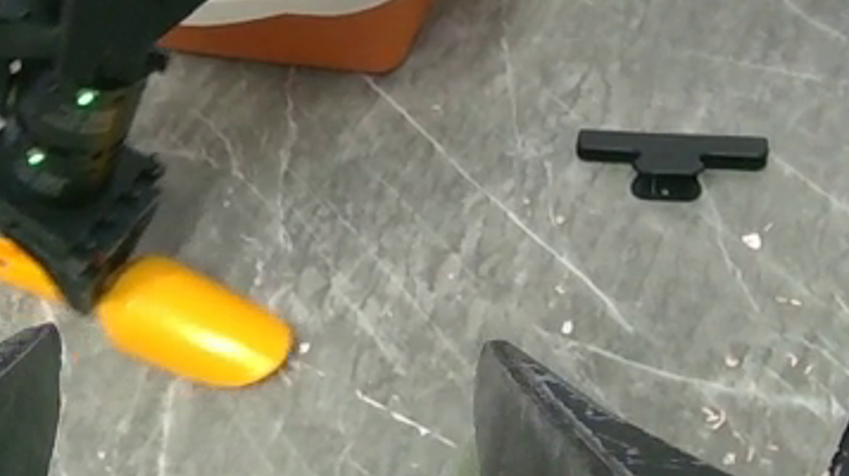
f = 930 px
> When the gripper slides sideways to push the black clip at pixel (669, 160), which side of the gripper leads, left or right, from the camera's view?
right
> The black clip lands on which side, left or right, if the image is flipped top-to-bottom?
right
